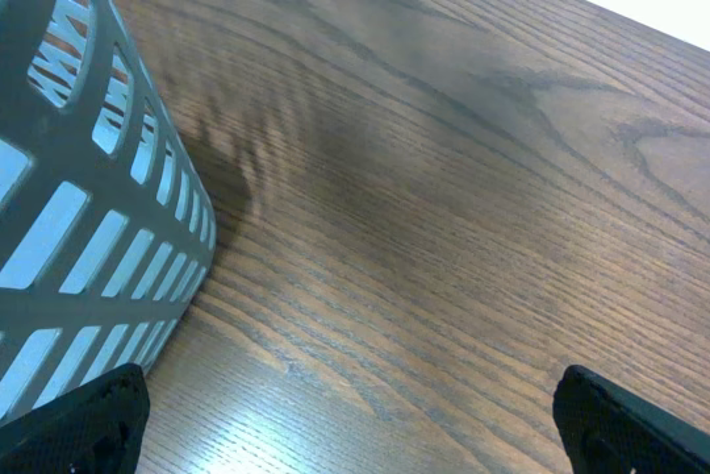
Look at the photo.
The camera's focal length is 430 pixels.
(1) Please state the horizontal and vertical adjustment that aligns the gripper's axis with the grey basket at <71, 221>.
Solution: 64 millimeters left, 32 millimeters up
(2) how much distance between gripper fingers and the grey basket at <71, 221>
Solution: 74 millimeters
